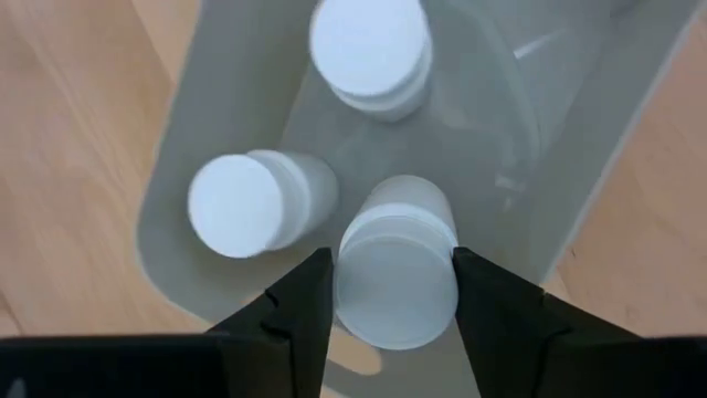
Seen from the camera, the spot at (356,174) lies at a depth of 18.7 centimeters.
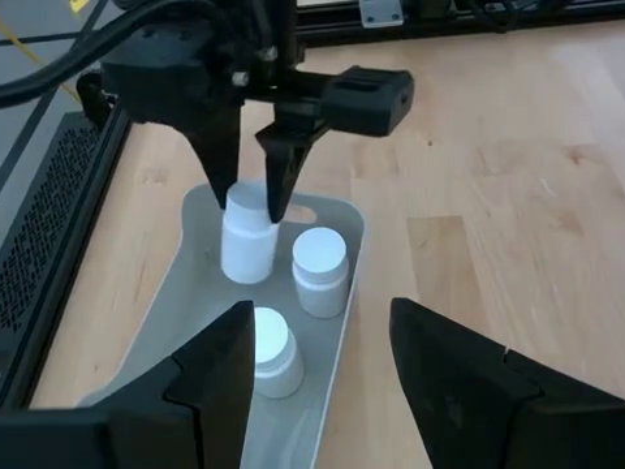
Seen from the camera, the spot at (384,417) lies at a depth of 28.8 centimeters.
